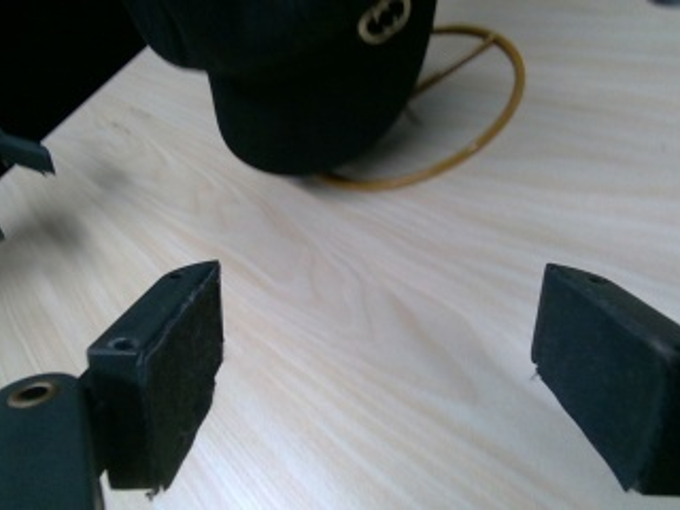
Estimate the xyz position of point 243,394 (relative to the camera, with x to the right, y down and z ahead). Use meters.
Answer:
(-0.050, 0.072, 0.237)

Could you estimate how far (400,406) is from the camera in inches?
7.93

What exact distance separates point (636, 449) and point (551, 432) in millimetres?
115

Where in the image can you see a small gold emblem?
(383,20)

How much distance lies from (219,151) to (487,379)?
27.7 centimetres

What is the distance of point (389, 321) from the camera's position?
0.226 metres

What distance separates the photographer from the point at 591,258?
0.204m

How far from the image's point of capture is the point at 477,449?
180 mm

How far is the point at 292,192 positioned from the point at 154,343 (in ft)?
0.817

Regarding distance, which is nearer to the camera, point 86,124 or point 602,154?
point 602,154

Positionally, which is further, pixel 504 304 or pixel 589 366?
pixel 504 304

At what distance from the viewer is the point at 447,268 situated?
0.756 feet

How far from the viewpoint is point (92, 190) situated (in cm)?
43.0

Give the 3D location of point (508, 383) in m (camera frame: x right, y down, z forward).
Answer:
(0.069, 0.052, 0.189)

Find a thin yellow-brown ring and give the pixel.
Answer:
(489, 105)

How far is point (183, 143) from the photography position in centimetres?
40.7

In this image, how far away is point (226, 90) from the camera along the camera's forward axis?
0.787 ft

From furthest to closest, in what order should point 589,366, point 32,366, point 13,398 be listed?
point 32,366
point 589,366
point 13,398
